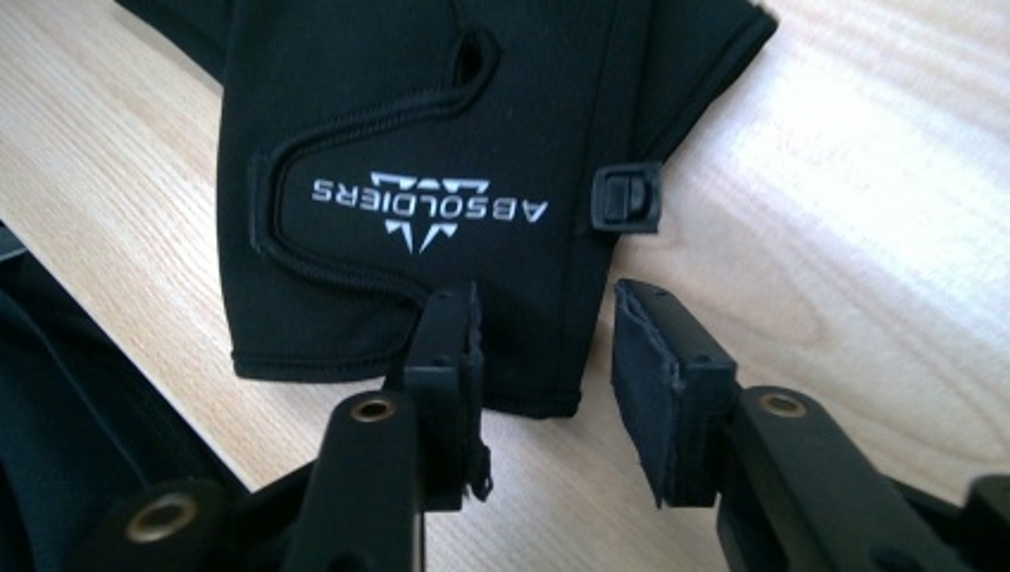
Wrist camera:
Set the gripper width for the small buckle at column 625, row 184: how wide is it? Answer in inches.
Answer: around 0.5 inches
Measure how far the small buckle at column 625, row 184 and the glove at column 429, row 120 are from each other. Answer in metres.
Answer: around 0.042 metres
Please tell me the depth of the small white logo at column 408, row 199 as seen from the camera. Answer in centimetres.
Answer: around 10.7 centimetres
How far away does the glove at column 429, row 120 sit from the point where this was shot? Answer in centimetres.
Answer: around 10.7 centimetres
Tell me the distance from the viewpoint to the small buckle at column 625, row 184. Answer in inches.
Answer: around 3.9 inches
